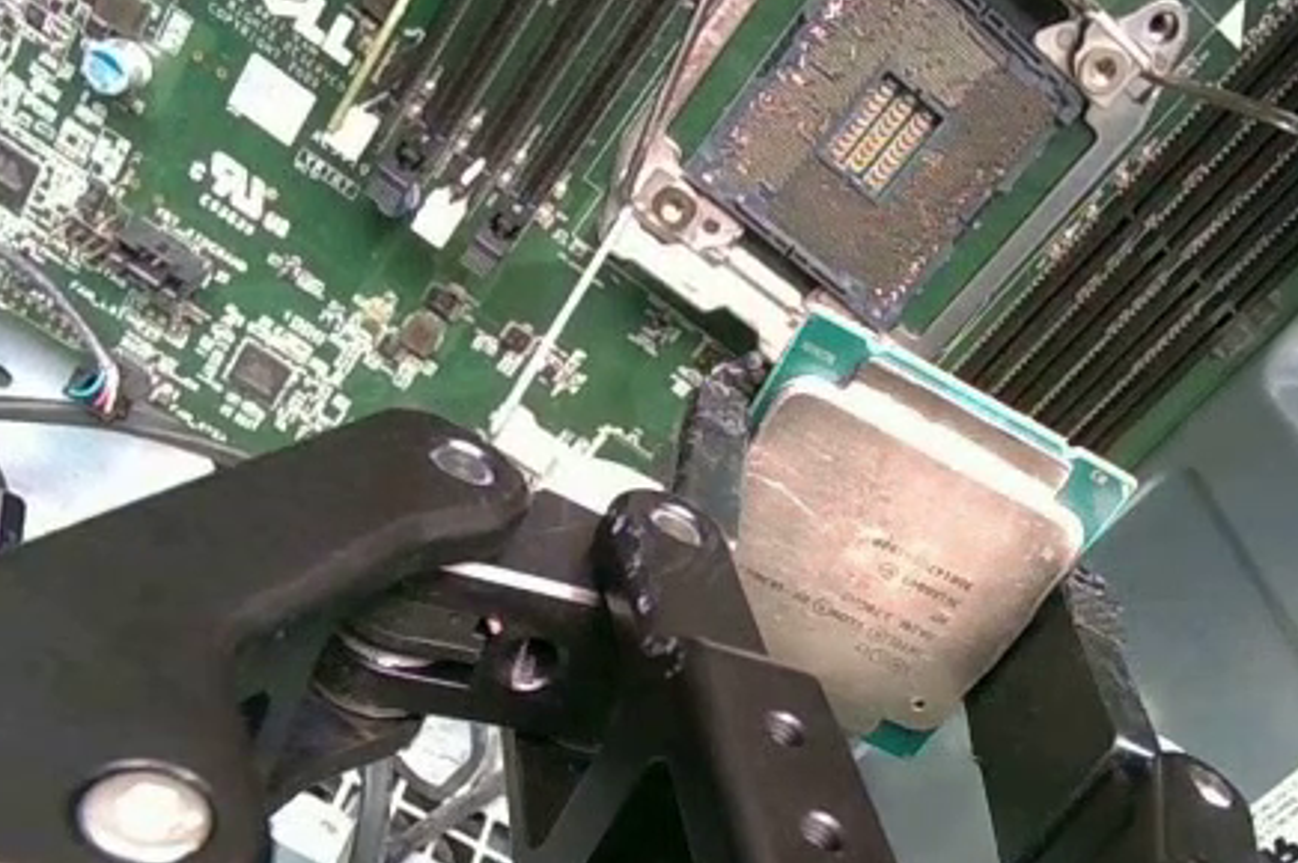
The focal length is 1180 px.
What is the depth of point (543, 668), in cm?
11.3
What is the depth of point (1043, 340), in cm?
24.7
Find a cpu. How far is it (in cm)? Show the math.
Location: (903, 537)
Opposite edges: (742, 463), (1023, 624)
Size in pixels = √((1023 − 742)² + (624 − 463)²) = 324 px
Physical size ≈ 4.0 cm
Distance from the camera = focal length × physical size ÷ size in pixels = 1180 × 4.0 ÷ 324 = 14.6 cm
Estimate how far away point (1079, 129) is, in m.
0.224
